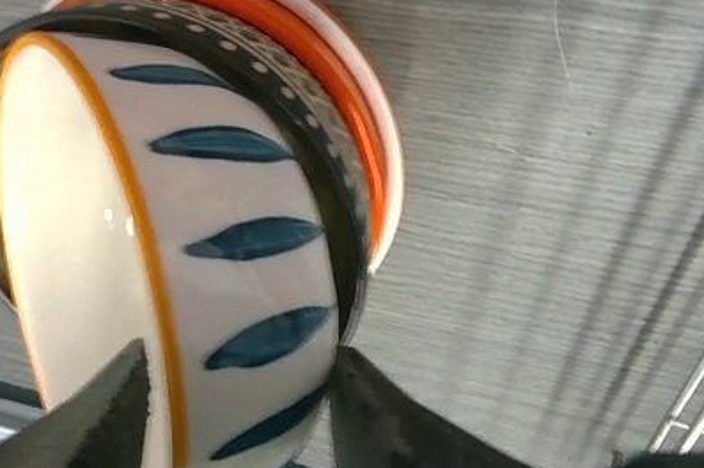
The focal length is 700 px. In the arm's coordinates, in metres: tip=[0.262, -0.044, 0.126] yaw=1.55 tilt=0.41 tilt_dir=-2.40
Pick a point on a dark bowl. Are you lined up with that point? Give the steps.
Dark bowl: pixel (286, 89)
Going straight down, the gripper lands at: (343, 148)
Error right in the picture ≈ 0.000 m
Error up in the picture ≈ 0.049 m
Picture right, in the arm's axes = (cos(yaw), sin(yaw)) = (cos(1.55), sin(1.55)) = (0.021, 1.000)
Picture up, in the arm's axes = (-sin(yaw), cos(yaw)) = (-1.000, 0.021)
Move = error right × picture right + error up × picture up = 0.000 × (0.021, 1.000) + 0.049 × (-1.000, 0.021) = (-0.049, 0.001) m
New position = tip + move = (0.262, -0.044) + (-0.049, 0.001) = (0.213, -0.043) m
Distance to move = √((-0.049)² + 0.001²) = 0.049 m
Lined up (within 0.02 m)? 0.049 ≥ 0.02, so no
